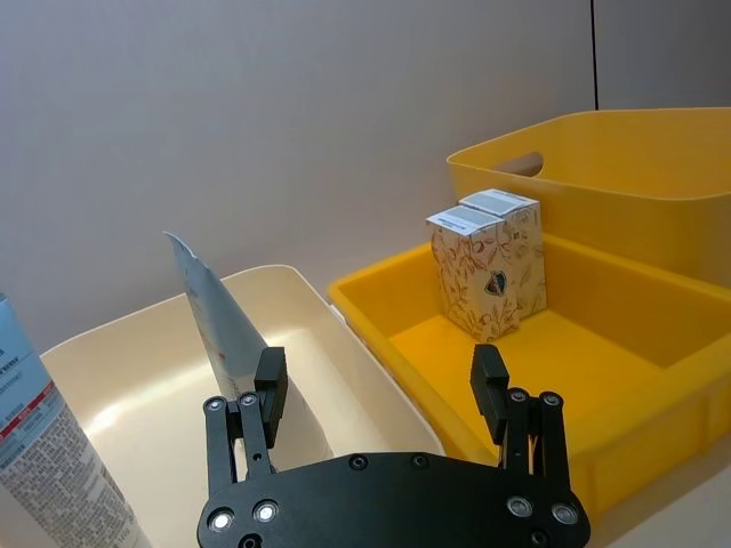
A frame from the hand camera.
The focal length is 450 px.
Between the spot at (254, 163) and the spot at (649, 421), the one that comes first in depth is the spot at (649, 421).
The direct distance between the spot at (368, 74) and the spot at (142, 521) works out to 43 cm.
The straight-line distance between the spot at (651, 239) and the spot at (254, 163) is 34 cm.
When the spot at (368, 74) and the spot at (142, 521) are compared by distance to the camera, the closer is the spot at (142, 521).
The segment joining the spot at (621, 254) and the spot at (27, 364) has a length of 36 cm.
